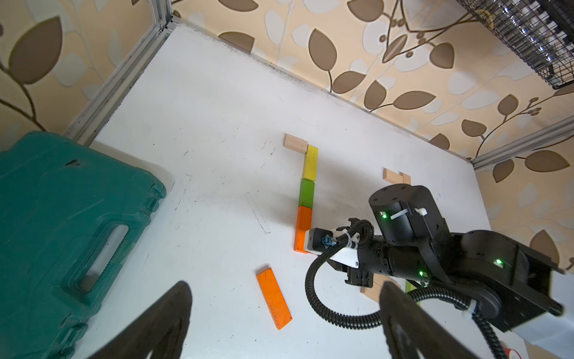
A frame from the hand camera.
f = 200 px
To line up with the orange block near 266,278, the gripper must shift left.
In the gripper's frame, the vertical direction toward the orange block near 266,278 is down.
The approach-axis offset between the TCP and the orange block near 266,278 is 18.5 cm.
